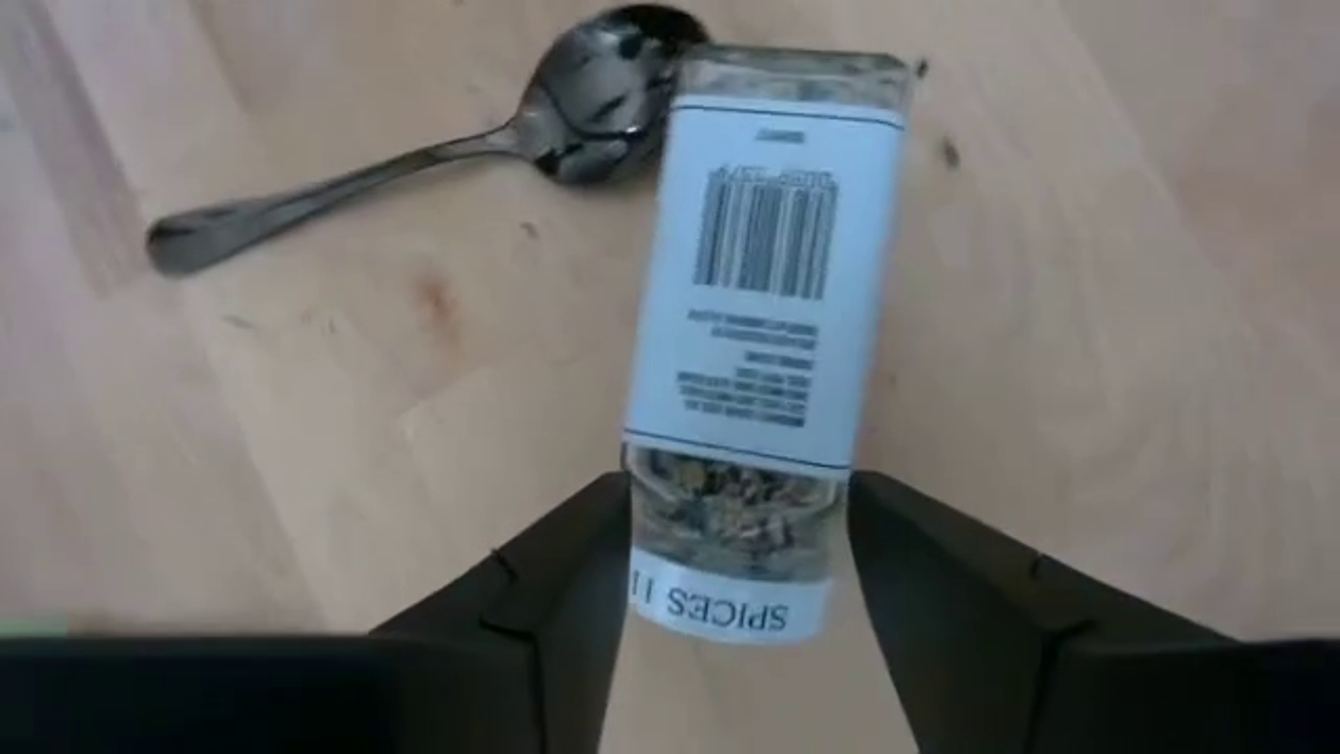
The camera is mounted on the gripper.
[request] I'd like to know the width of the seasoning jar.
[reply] 4.0 cm.
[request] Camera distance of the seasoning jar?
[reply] 11.5 cm.
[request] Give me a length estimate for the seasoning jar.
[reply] 10.4 cm.
